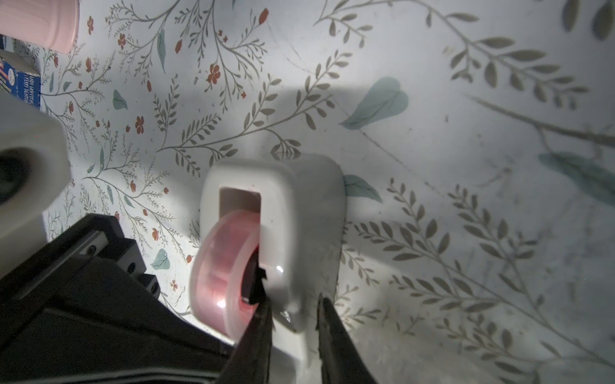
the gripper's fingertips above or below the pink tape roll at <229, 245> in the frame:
Below.
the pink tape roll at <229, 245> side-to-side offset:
Left 3 centimetres.
